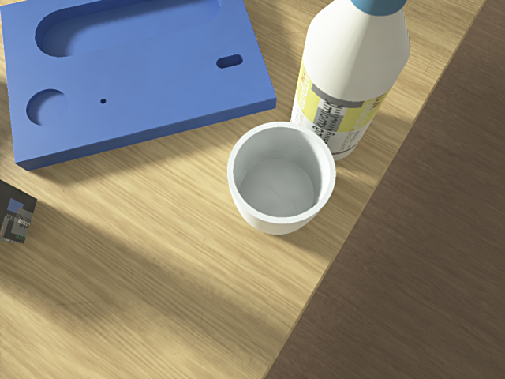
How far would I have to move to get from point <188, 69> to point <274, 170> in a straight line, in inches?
4.6
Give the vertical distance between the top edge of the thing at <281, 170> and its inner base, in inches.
2.0
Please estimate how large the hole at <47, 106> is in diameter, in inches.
1.4
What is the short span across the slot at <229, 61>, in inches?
0.4
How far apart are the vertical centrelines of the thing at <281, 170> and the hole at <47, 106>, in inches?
8.1
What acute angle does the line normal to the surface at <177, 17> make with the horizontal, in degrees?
90
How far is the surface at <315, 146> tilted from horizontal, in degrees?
88
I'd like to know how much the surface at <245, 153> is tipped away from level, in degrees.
87
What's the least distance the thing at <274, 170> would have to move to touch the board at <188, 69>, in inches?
1.6
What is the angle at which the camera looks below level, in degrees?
72
